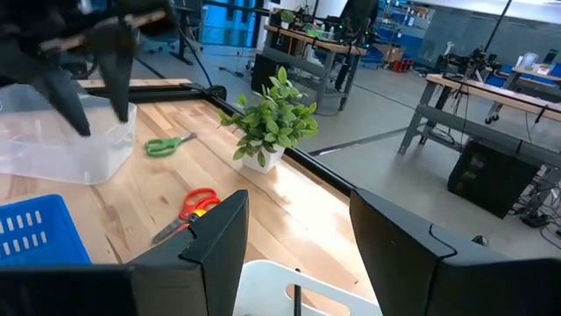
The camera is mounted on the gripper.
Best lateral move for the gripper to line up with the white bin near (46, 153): left.
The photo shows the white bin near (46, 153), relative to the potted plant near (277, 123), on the left.
